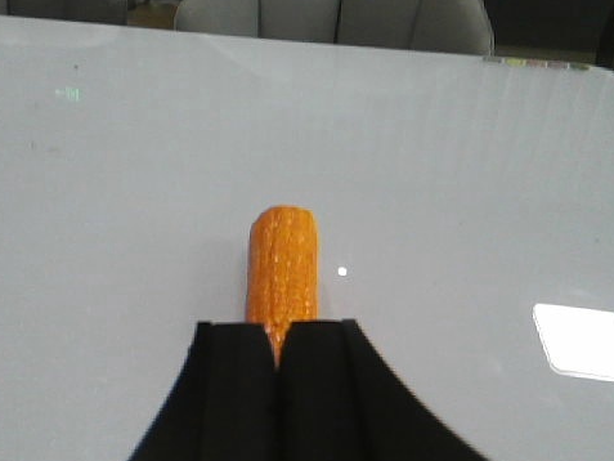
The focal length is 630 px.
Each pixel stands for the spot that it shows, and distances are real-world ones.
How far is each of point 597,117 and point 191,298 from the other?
52.9 centimetres

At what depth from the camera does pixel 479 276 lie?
44.2 centimetres

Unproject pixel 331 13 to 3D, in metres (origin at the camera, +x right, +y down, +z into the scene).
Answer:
(0.039, -0.345, 1.000)

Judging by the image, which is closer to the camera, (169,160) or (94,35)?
(169,160)

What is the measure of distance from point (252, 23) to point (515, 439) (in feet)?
2.648

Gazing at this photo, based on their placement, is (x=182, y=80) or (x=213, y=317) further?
(x=182, y=80)

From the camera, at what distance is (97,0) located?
1.030 meters

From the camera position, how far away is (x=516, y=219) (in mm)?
512

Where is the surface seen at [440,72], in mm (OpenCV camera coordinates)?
(169, -200, 809)

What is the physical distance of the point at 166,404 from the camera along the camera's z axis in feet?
0.307

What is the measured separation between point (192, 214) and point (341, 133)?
0.692 feet

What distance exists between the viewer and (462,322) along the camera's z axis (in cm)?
40.0

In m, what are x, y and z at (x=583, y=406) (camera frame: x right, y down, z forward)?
(0.145, 0.092, 0.352)

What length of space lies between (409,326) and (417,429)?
310 mm

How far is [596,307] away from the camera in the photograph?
42.5cm

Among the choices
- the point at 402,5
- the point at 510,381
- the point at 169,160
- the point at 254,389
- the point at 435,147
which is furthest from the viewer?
the point at 402,5

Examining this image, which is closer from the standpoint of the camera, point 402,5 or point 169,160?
point 169,160

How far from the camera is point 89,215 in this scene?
0.466 metres

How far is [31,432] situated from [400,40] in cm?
80.4

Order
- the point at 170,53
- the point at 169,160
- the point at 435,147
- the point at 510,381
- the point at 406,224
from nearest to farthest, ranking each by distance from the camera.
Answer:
the point at 510,381 < the point at 406,224 < the point at 169,160 < the point at 435,147 < the point at 170,53

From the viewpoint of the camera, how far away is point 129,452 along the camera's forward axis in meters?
0.299

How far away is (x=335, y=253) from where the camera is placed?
1.482ft

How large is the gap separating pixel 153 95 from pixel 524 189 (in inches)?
15.38
